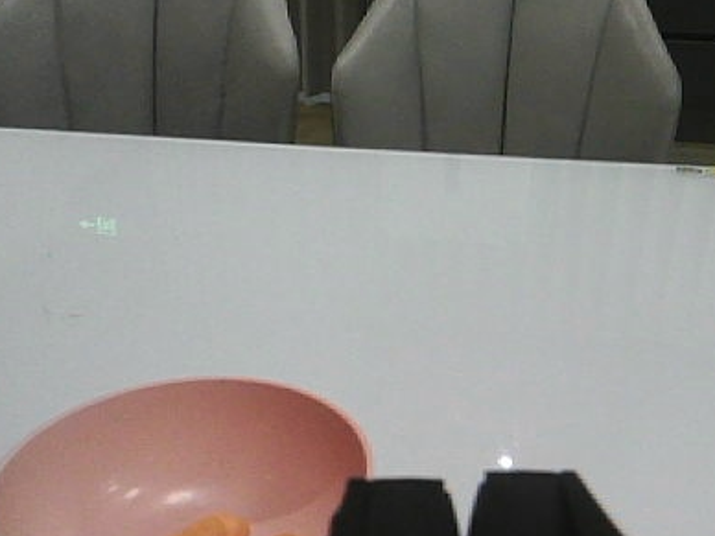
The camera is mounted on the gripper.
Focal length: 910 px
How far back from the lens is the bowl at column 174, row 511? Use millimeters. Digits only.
386
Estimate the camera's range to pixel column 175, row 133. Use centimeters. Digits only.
143.5
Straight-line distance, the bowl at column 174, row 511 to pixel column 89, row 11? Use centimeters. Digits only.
116.7
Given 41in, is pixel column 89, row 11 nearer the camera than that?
no
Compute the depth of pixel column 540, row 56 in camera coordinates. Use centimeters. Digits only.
128.5
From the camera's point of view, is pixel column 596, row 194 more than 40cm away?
yes
